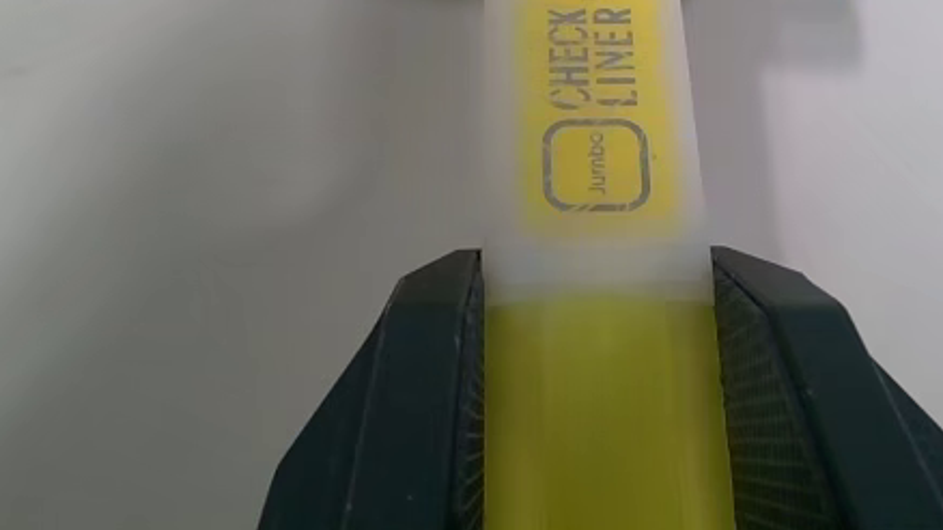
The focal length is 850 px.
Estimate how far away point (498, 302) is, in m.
0.09
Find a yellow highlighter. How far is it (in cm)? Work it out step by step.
Position in the image: (593, 95)
Endpoints: (488, 234), (697, 228)
Span in the image = sqrt((697 - 488)**2 + (234 - 228)**2) = 209 px
Physical span ~ 2.2 cm
Distance from the camera = focal length * physical span / span in the image = 850 * 2.2 / 209 = 8.9 cm
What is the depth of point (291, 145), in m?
0.16
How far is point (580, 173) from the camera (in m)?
0.09
